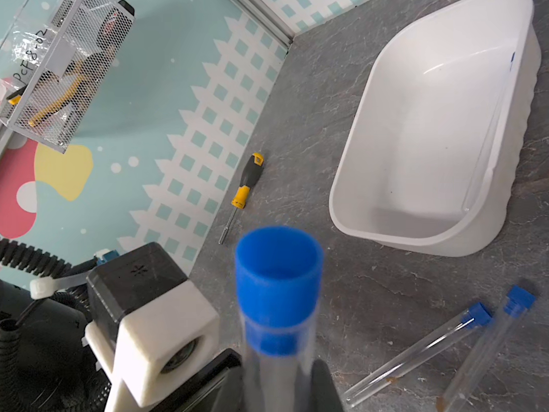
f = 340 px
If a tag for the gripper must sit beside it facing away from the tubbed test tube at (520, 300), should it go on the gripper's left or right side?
left
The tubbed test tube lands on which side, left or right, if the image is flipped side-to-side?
left
